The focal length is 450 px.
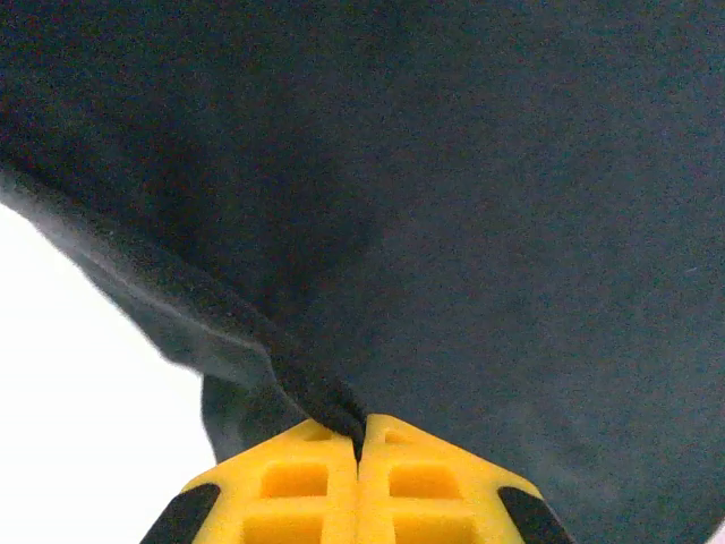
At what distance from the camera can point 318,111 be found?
17.6 centimetres

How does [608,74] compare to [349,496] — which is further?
[608,74]

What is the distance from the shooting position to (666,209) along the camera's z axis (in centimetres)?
28.0

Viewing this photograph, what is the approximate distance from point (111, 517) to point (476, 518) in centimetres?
19.2

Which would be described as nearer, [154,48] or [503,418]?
[154,48]

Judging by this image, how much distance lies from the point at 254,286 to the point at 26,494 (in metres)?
0.120

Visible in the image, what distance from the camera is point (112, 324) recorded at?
170mm

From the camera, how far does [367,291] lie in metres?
0.206

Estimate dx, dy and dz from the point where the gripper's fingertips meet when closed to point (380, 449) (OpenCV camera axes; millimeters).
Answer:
(3, -5, -20)

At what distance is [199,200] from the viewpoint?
16.7 centimetres

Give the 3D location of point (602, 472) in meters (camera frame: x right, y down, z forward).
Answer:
(0.183, 0.145, 0.327)

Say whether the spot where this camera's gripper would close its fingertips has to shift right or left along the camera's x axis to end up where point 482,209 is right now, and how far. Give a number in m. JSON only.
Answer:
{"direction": "right", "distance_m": 0.062}

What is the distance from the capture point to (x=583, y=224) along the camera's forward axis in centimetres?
25.2

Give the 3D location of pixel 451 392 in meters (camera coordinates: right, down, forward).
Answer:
(0.052, 0.063, 0.242)

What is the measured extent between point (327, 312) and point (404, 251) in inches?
1.80

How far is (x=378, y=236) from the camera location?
20.1cm

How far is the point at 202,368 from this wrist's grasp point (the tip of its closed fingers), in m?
0.112

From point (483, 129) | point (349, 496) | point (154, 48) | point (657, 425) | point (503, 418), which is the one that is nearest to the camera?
point (349, 496)

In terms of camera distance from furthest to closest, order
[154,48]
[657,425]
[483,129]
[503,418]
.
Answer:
[657,425], [503,418], [483,129], [154,48]

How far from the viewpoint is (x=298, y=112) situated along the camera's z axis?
174 mm

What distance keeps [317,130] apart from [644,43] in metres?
0.191

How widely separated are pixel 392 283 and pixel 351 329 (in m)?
0.028

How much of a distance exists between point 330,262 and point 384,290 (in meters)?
0.031

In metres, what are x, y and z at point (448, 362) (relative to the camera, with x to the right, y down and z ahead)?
(0.049, 0.045, 0.235)

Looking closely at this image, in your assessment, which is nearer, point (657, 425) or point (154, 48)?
point (154, 48)

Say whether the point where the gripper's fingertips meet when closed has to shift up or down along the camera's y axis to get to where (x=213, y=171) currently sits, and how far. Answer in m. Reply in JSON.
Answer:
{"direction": "up", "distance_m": 0.073}

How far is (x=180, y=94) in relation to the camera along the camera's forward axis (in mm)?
157
